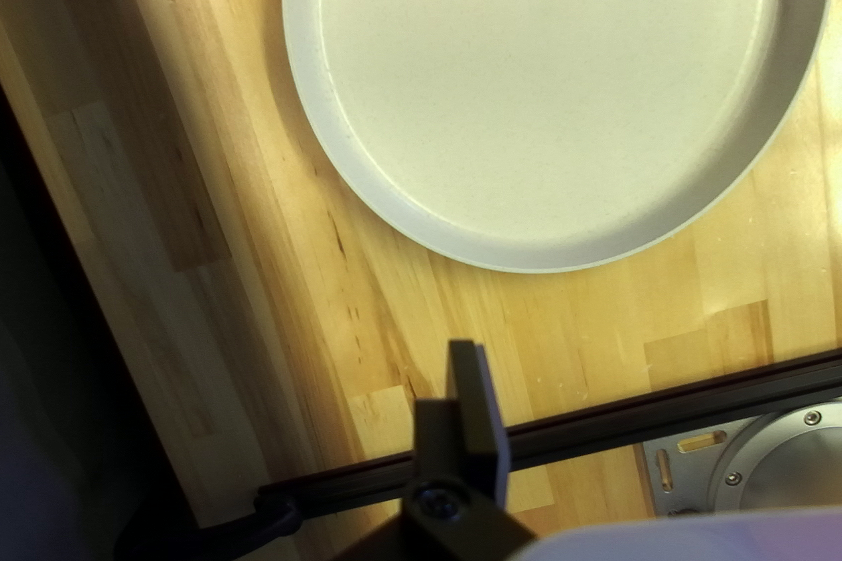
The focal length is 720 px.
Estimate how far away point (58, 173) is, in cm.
38.2
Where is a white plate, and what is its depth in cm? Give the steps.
Position in the image: (541, 122)
Opposite edges: (315, 132), (774, 132)
Apparent span = 774 − 315 = 459 px
Physical span ≈ 22.5 cm
Depth = focal length × physical span ÷ apparent span = 720 × 22.5 ÷ 459 = 35.3 cm
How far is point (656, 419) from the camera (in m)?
0.42
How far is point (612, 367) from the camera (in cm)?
41.1
